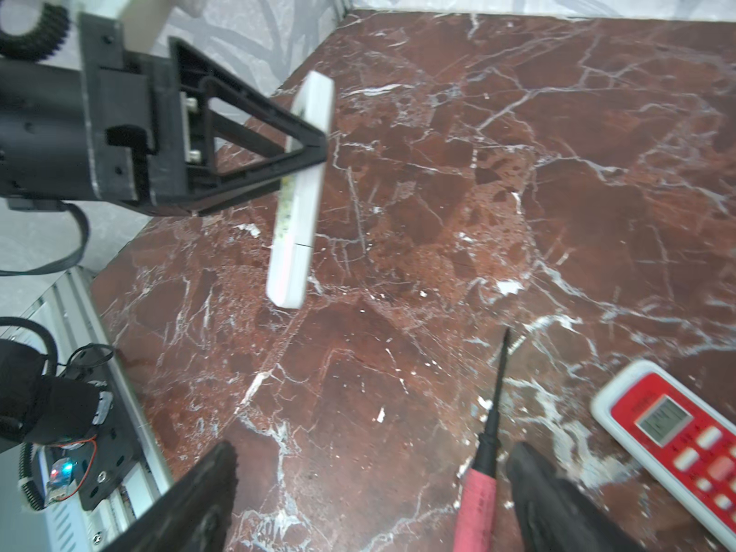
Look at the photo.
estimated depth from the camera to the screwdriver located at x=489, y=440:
22.6 centimeters
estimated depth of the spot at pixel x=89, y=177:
14.3 centimeters
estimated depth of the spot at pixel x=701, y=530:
18.4 centimeters
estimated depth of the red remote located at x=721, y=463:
18.1 centimeters
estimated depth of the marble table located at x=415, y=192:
37.3 centimeters
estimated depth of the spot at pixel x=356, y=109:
48.8 centimeters
